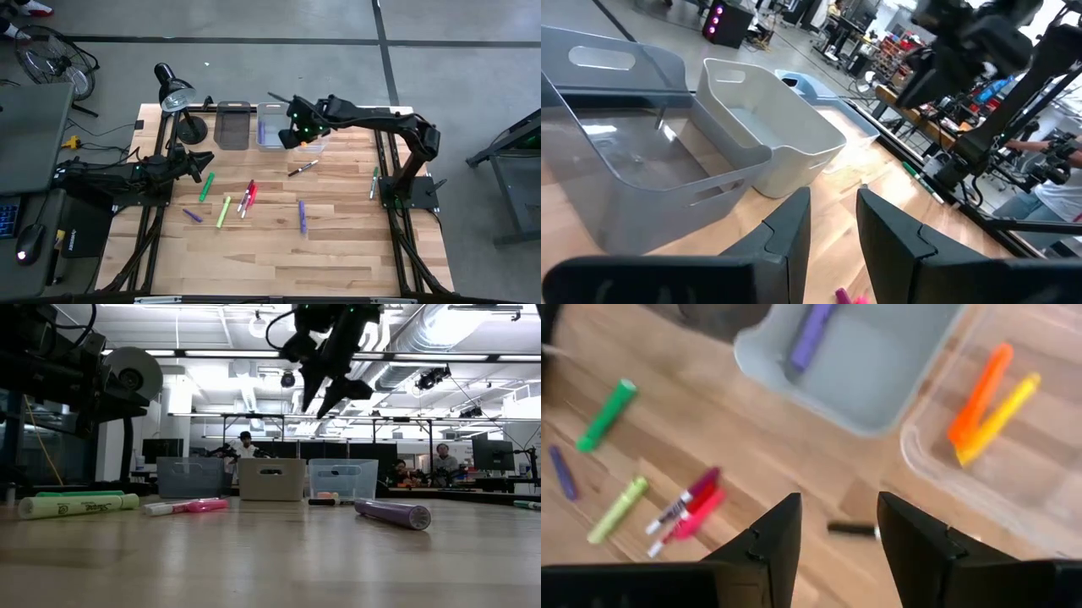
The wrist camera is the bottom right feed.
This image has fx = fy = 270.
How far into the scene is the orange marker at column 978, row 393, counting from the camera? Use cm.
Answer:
I'd say 23 centimetres.
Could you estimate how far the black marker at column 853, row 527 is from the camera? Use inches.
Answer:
Close to 11 inches.
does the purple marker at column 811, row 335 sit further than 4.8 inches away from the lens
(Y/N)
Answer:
Y
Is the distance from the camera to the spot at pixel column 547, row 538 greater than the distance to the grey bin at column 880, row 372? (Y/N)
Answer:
Y
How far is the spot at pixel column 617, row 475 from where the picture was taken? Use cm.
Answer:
36 centimetres, roughly.
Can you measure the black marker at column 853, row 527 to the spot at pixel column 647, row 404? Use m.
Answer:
Approximately 0.29 metres.
